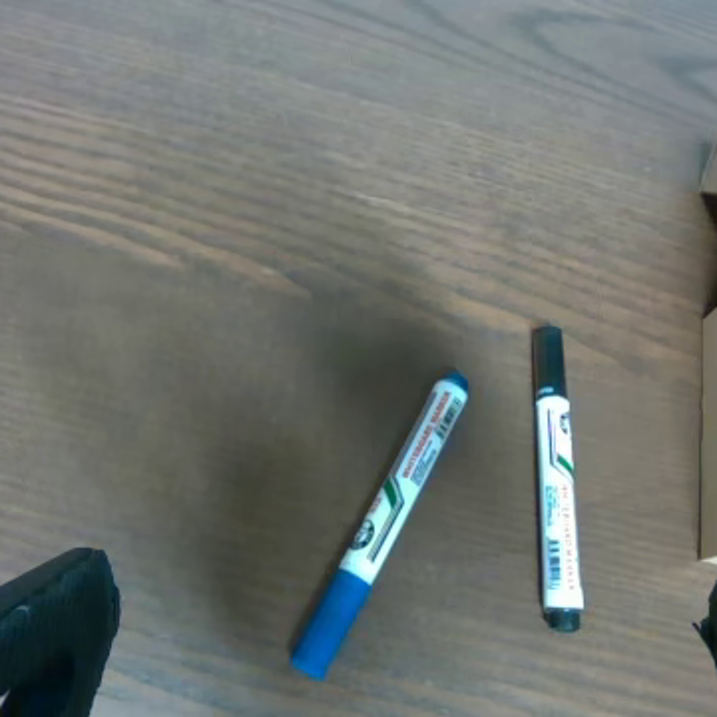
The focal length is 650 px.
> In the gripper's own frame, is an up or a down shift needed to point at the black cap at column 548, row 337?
down
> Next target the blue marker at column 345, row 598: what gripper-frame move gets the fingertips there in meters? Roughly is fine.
0.02 m left, 0.12 m down, 0.11 m forward
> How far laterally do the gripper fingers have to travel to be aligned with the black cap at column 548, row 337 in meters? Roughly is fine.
0.07 m right
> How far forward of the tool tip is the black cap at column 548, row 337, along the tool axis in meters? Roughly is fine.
0.22 m
